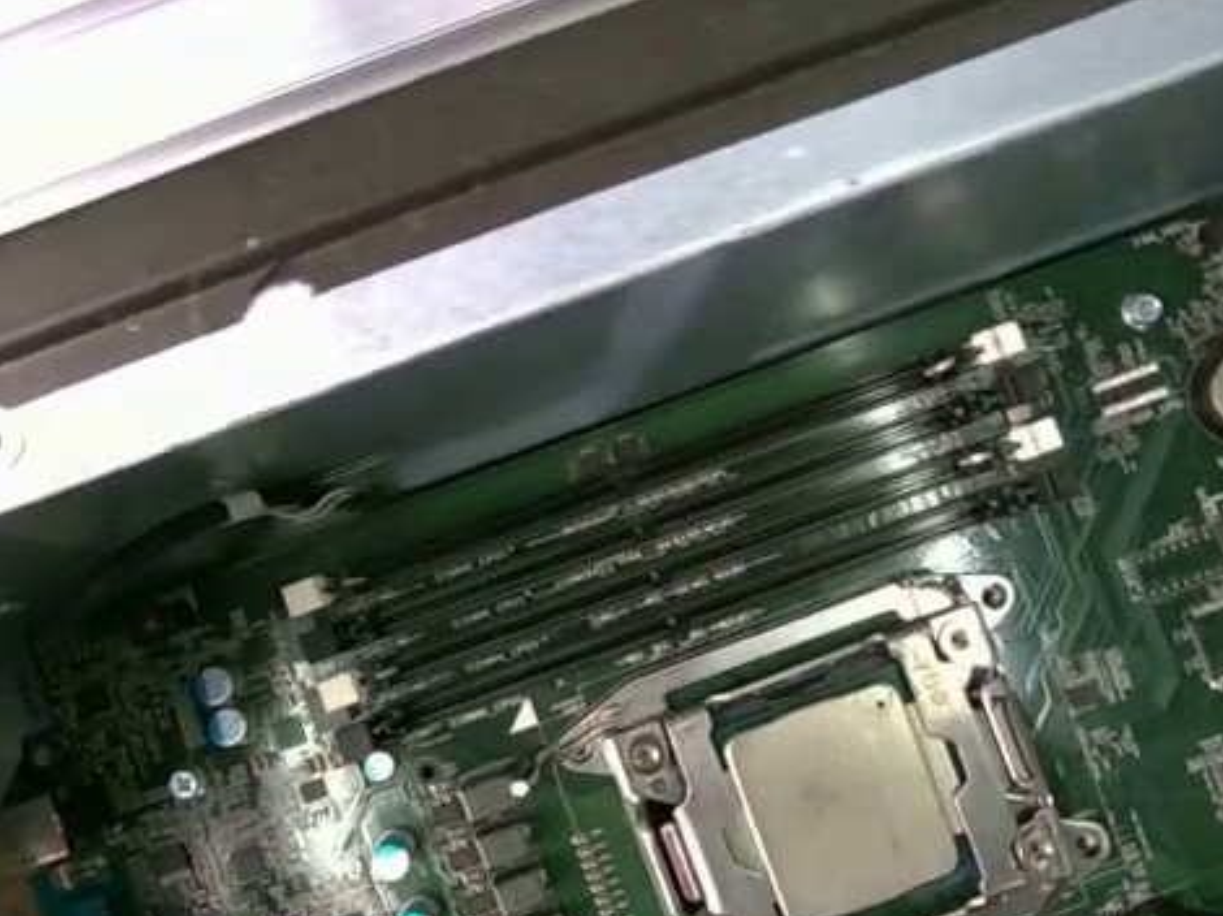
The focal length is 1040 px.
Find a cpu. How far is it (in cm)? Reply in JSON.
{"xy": [846, 797], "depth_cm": 21.0}
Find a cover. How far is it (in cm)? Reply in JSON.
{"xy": [685, 862], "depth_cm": 21.5}
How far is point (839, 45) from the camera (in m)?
0.07
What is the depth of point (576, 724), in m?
0.22
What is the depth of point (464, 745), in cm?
22.1
